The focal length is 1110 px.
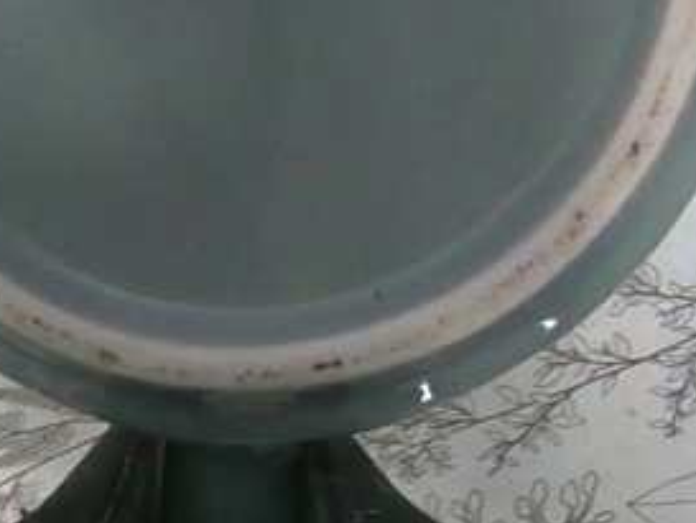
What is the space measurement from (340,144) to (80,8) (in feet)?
0.10

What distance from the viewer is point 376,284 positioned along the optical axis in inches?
4.37

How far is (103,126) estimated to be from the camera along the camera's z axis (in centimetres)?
11.0

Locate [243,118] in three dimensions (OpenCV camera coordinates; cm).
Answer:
(-1.1, -1.4, 11.0)

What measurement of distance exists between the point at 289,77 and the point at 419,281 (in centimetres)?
2.4

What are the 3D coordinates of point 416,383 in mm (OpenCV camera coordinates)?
(7, 13, 114)

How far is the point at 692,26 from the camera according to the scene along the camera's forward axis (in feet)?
0.35

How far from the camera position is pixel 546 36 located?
10.7 cm

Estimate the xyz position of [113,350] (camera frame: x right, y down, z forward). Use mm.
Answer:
(-24, 9, 110)

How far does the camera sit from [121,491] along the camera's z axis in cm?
10.9

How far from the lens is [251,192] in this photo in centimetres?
11.1

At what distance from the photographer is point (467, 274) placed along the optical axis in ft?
0.36

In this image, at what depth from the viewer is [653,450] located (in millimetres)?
208

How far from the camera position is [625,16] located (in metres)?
0.11

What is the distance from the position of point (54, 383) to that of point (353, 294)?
0.107 ft
